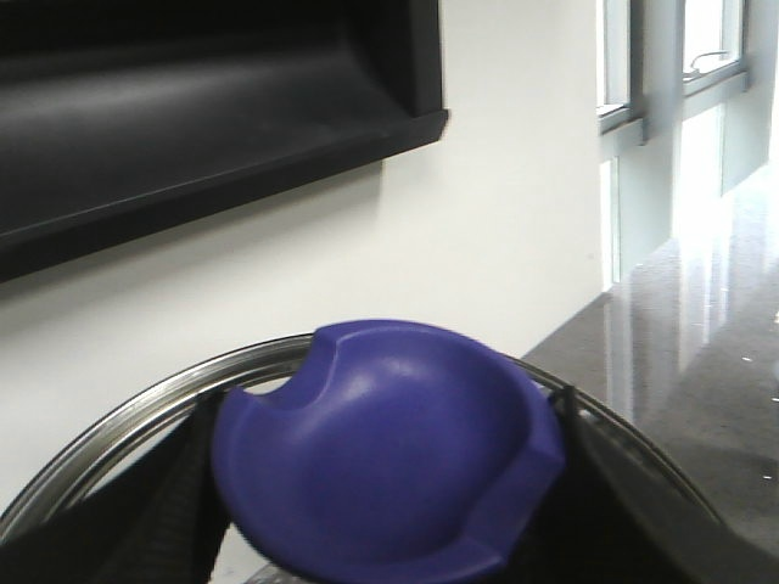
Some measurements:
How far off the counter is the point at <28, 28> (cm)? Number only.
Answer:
41
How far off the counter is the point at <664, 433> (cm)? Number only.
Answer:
0
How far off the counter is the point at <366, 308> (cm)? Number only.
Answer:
16
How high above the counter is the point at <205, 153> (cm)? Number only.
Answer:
33
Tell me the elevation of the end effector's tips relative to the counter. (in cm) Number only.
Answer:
31
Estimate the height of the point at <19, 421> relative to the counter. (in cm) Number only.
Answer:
21
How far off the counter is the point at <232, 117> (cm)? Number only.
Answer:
35
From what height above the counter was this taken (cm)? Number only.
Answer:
38
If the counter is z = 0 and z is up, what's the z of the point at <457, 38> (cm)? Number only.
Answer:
37
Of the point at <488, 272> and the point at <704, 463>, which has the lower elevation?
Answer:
point at <704, 463>
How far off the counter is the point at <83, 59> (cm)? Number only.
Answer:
39
